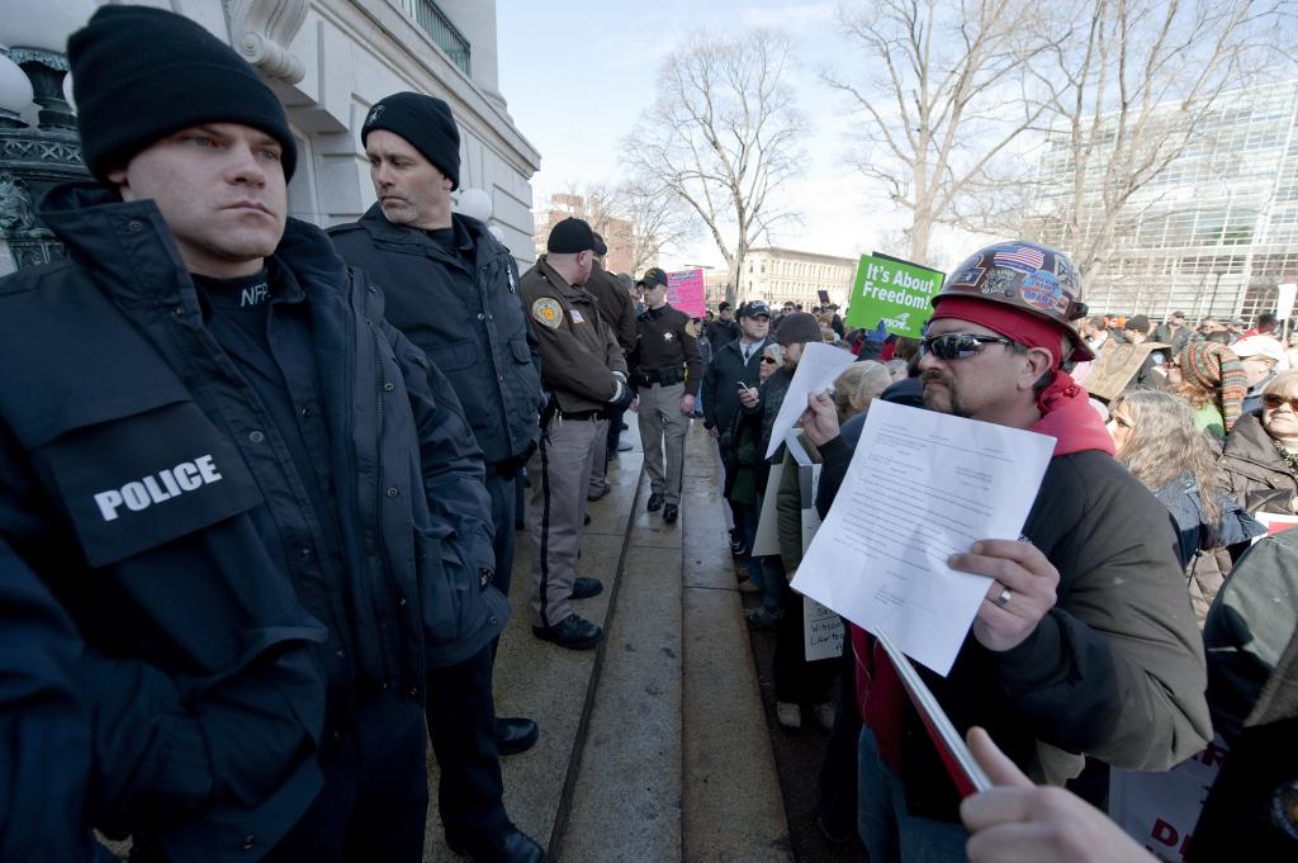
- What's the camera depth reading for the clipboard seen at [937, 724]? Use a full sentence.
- The clipboard seen at [937, 724] has a depth from the camera of 67 centimeters.
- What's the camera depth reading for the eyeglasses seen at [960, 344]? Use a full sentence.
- The eyeglasses seen at [960, 344] has a depth from the camera of 108 centimeters.
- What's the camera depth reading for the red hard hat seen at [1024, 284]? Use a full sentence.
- The red hard hat seen at [1024, 284] has a depth from the camera of 105 centimeters.
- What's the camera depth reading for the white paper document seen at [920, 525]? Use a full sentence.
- The white paper document seen at [920, 525] has a depth from the camera of 91 centimeters.
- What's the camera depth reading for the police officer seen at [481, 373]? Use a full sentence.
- The police officer seen at [481, 373] has a depth from the camera of 159 centimeters.
